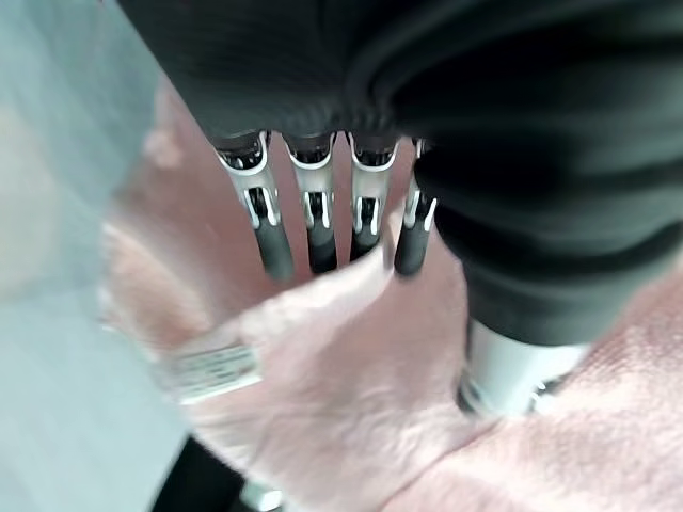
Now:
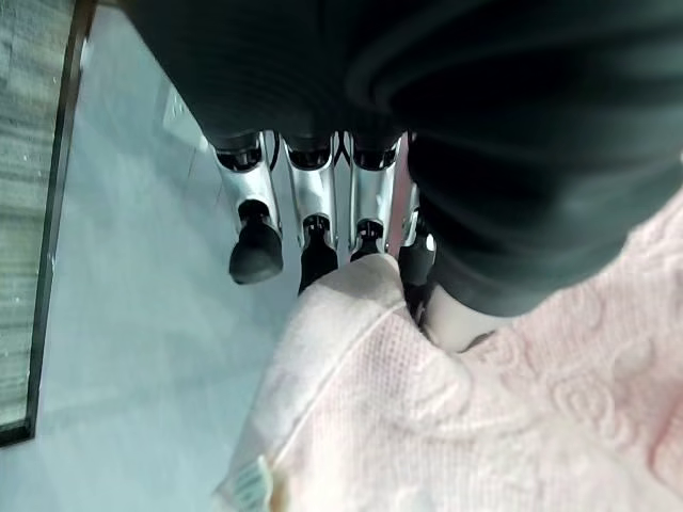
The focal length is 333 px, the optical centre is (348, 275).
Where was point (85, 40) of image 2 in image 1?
out of view
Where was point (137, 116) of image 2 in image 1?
out of view
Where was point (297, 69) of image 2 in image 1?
on the gripper
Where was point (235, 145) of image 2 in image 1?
on the gripper
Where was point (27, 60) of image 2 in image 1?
out of view
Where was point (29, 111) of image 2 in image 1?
out of view
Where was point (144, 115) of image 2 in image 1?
out of view
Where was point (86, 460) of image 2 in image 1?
out of view
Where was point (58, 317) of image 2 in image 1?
out of view
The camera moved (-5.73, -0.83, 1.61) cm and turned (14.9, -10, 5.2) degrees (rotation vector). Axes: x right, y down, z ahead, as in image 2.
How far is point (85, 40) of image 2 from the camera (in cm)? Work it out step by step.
Same point in image 1: out of view, so can't triangulate
Estimated depth: about 58.4 cm
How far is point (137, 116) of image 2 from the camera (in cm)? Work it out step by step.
Same point in image 1: out of view, so can't triangulate
Estimated depth: about 49.7 cm
